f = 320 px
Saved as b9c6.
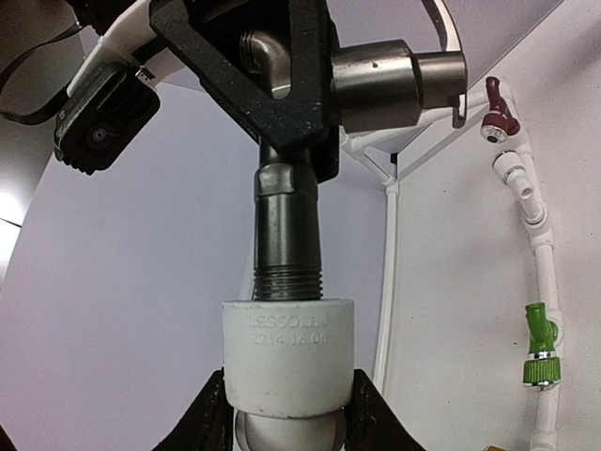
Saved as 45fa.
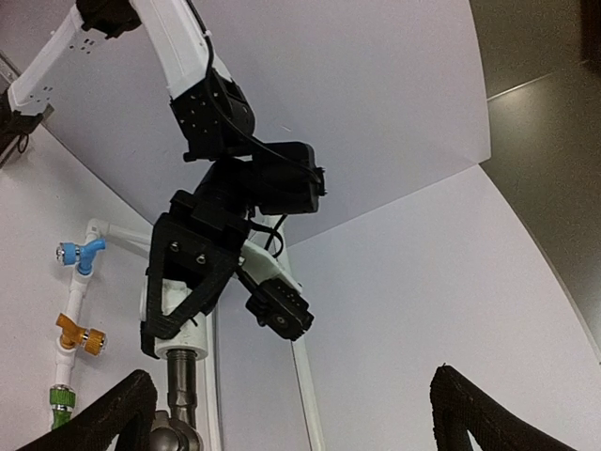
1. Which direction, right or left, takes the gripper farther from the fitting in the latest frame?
Right
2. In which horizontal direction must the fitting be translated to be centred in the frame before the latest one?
Left
